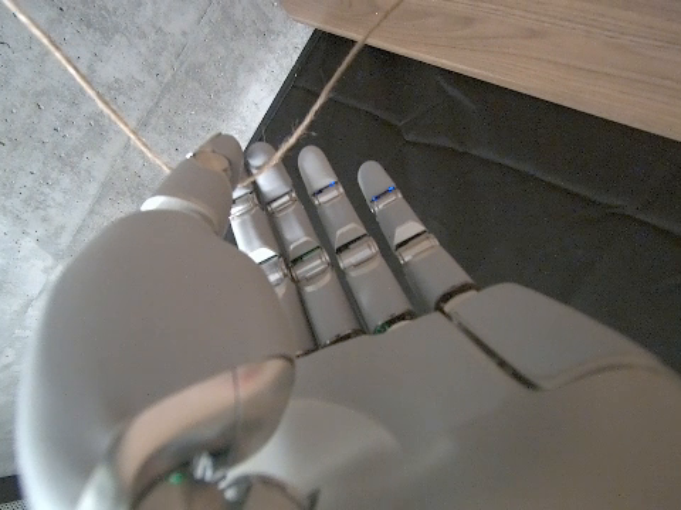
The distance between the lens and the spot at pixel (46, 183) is 0.603 metres.
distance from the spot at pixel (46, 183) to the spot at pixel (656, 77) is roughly 0.937 metres
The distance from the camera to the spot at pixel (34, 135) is 0.555 metres.
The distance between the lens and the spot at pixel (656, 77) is 0.309 metres.
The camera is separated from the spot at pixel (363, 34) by 0.585 metres.
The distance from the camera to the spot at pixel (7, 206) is 0.579 metres.
